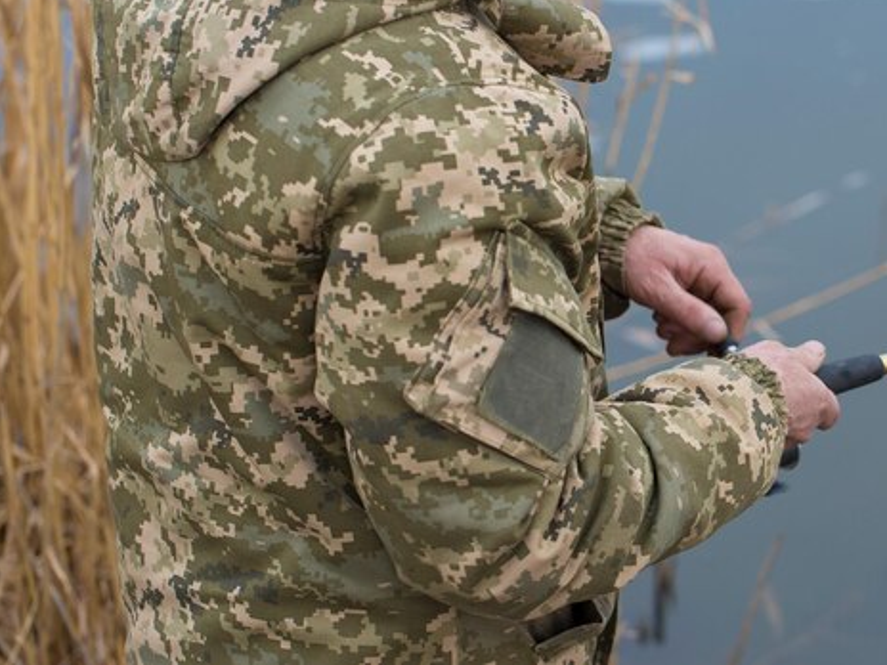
Question: How wide should I open the fingers to get around the sleeve pocket?
Answer: 0.4 ft

Question: What's the distance from my viewpoint to the sleeve pocket?
Answer: 6.5 ft

Question: teleop here, will the velcro patch near (538,385) fit between the pads at 0.1 ft open? Yes or no?
Answer: No

